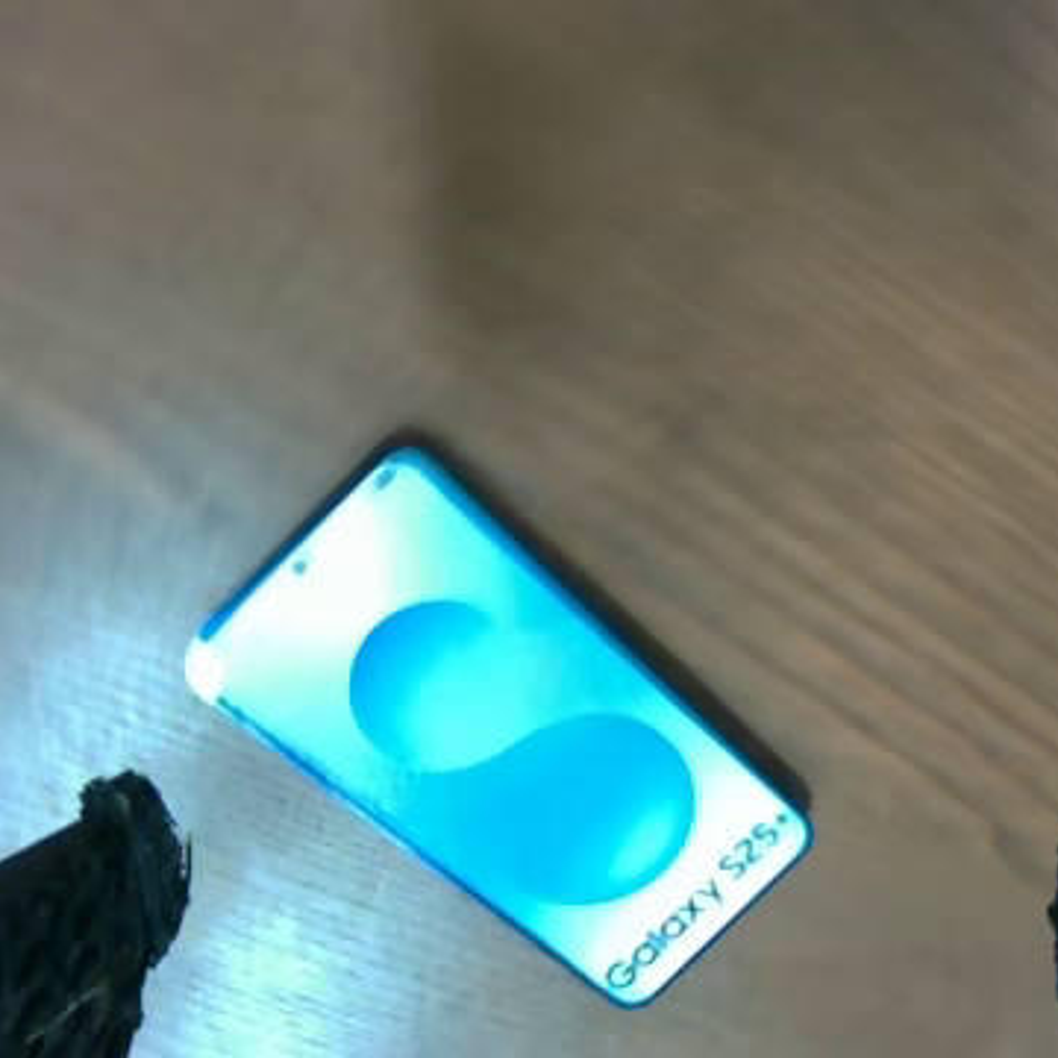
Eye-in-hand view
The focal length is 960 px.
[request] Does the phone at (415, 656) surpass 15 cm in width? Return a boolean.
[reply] False
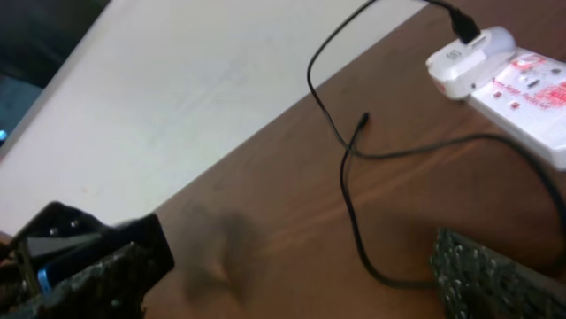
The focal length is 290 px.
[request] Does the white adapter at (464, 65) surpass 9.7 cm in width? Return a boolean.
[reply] False
